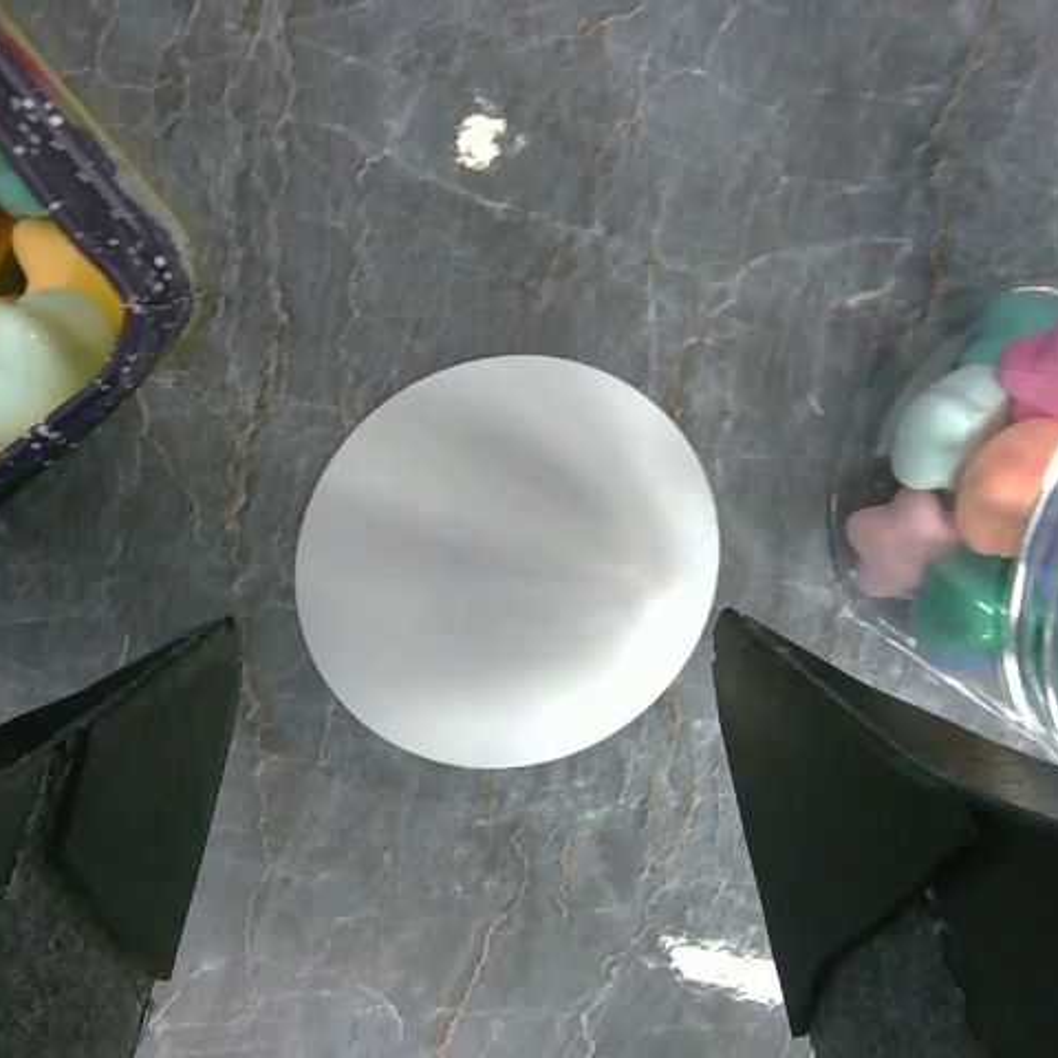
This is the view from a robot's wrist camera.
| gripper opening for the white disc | 8.1cm. |
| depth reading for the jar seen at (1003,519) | 14.1cm. |
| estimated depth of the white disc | 16.1cm. |
